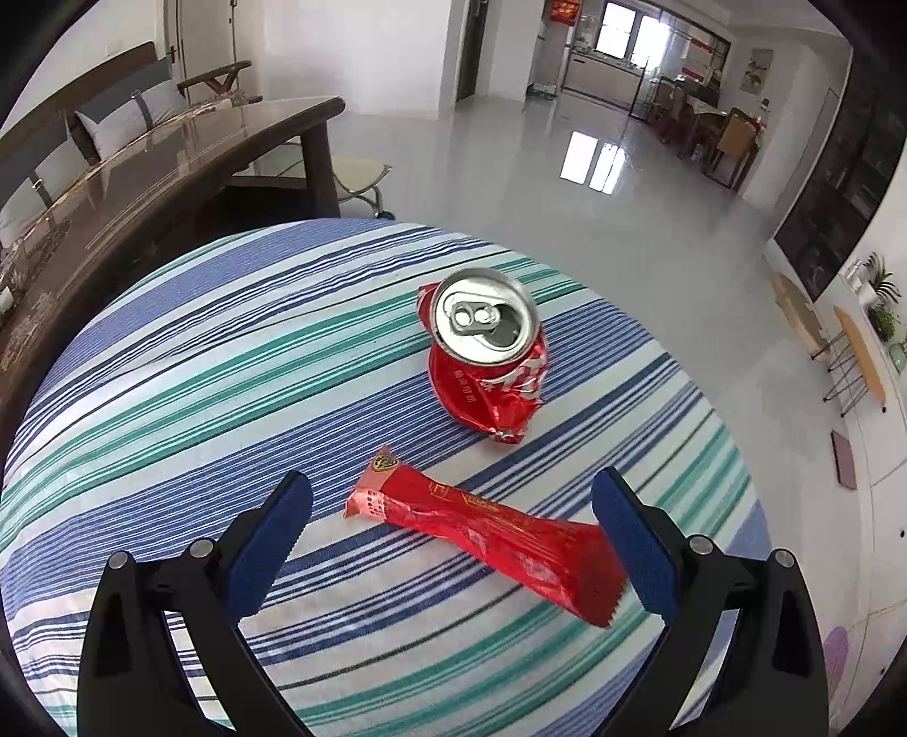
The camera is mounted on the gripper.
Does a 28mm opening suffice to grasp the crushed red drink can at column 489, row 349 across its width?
No
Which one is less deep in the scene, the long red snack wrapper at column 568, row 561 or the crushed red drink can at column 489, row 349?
The long red snack wrapper is closer to the camera.
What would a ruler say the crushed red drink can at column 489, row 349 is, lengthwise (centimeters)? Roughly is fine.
9cm, roughly.
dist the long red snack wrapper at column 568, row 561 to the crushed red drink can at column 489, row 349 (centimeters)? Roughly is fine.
10cm
